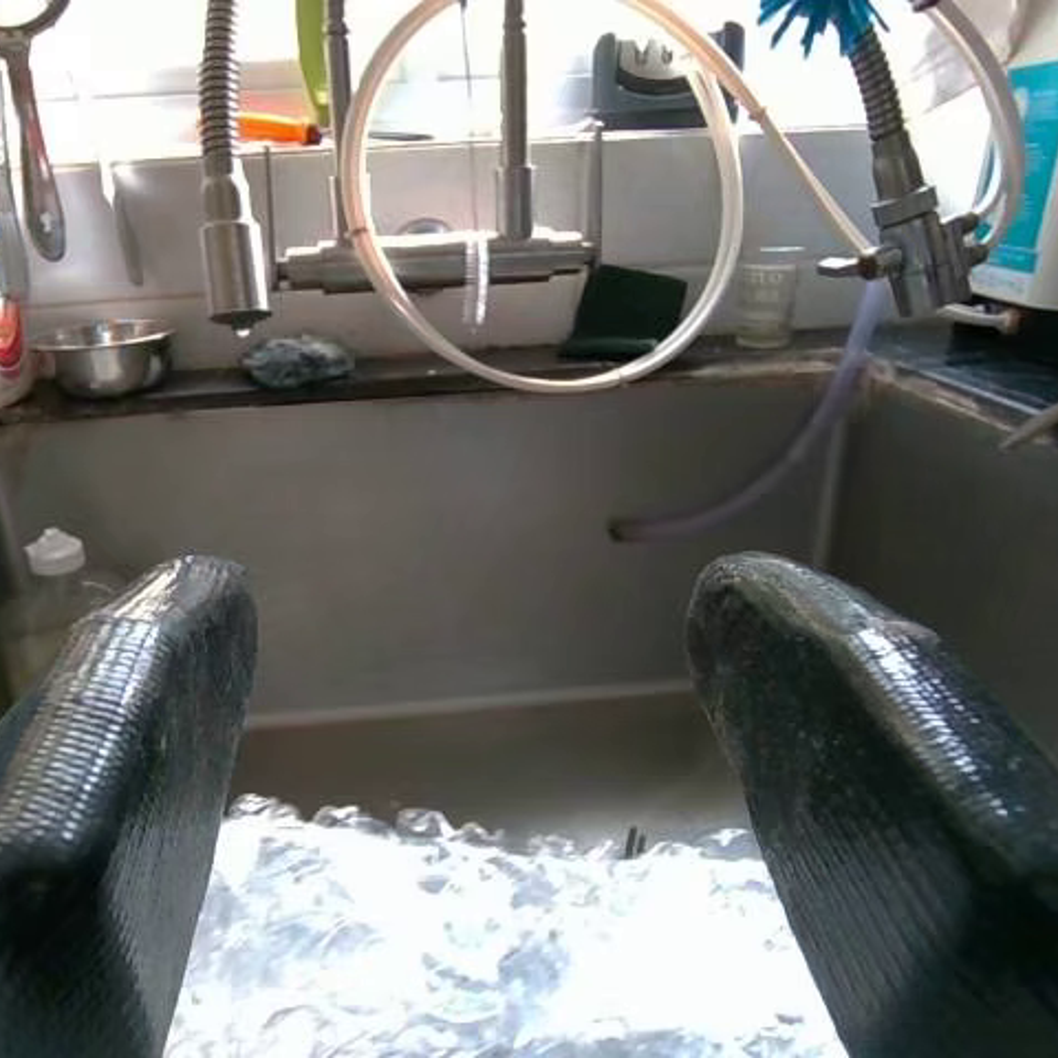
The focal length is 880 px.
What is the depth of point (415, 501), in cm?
54.9
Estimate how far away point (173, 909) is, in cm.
7.0
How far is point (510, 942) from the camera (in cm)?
14.0
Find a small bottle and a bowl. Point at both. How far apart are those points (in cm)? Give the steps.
Small bottle: at (67, 589), depth ≈ 49.5 cm
Bowl: at (106, 358), depth ≈ 51.0 cm
Gap in the image plane ≈ 13.5 cm
Depth gap = 51.0 - 49.5 = 1.5 cm
Total distance = √(gap in the image plane² + depth gap²) = √(13.5² + 1.5²) = 13.6 cm
